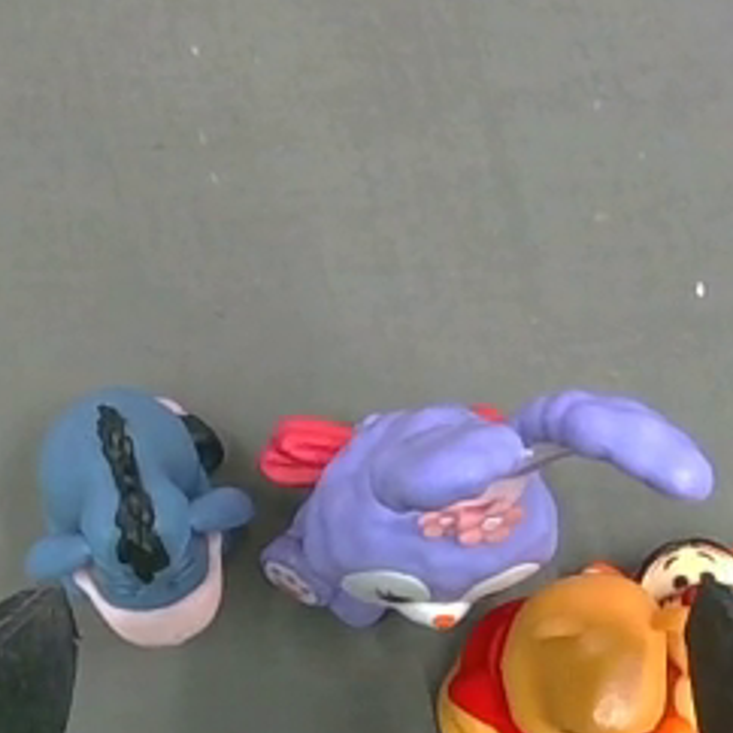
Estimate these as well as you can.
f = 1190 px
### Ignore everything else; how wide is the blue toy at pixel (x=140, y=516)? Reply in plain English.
Maybe 2.9 centimeters.

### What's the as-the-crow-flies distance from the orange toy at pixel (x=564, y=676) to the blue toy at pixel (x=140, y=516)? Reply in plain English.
Approximately 6.2 centimeters.

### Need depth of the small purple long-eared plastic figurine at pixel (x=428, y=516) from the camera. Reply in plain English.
Estimated at 15.1 centimeters.

